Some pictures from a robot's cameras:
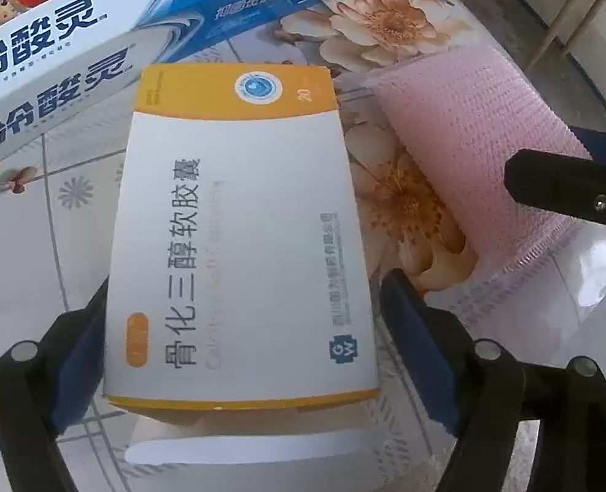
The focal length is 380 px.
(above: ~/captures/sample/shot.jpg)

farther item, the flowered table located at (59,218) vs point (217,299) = the flowered table located at (59,218)
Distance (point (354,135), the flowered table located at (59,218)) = 13.1 cm
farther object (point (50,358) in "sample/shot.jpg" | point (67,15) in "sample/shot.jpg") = point (67,15) in "sample/shot.jpg"
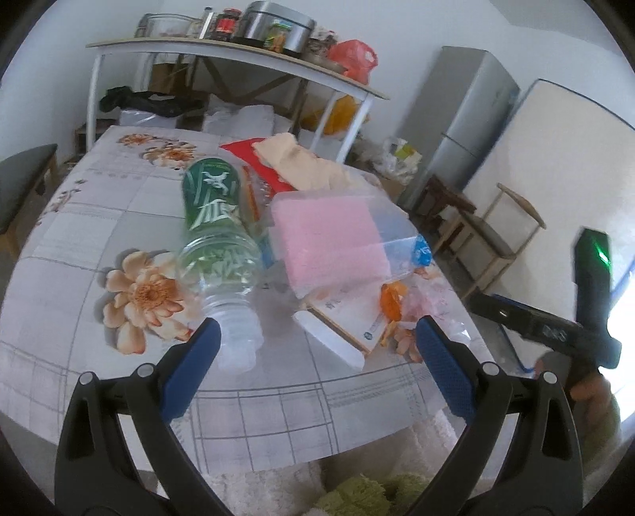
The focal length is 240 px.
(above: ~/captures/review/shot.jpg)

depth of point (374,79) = 173.9 cm
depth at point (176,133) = 45.0 cm
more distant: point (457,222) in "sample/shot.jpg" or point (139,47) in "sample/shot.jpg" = point (457,222) in "sample/shot.jpg"
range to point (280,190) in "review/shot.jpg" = 31.0 cm
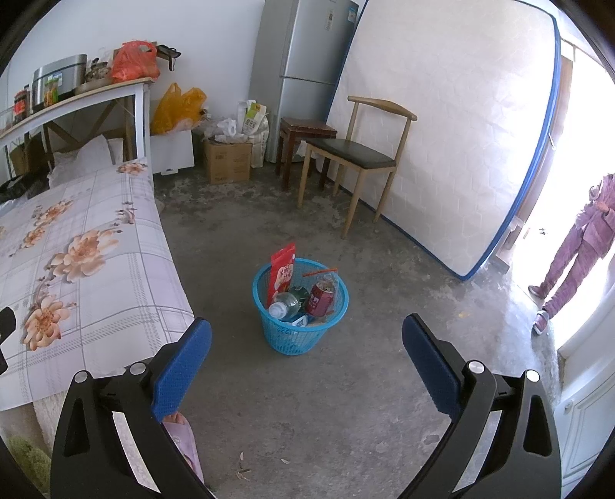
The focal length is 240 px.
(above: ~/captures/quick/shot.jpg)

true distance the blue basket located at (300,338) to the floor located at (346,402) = 26.1 cm
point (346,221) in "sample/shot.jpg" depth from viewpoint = 11.1 cm
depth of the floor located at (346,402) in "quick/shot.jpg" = 59.9 cm
